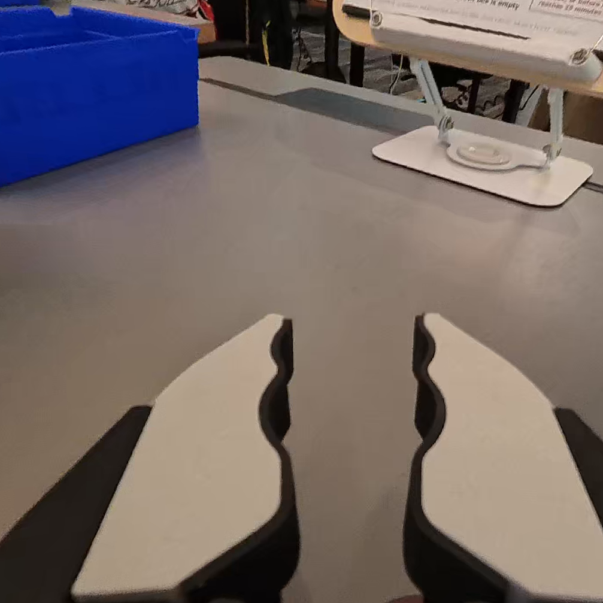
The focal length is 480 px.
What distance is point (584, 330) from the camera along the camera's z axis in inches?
11.99

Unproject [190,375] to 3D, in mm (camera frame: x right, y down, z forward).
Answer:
(-22, 17, 103)

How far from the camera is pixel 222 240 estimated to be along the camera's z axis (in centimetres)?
40.7

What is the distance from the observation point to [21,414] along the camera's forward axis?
0.253 m

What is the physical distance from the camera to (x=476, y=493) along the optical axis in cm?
7.0

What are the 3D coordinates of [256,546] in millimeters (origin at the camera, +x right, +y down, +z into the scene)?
(-6, 35, 65)

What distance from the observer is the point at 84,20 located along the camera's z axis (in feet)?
2.272

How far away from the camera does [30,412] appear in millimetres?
254

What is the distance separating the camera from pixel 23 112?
0.472 metres

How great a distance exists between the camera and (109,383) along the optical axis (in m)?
0.270

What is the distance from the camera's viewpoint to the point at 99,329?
1.015ft
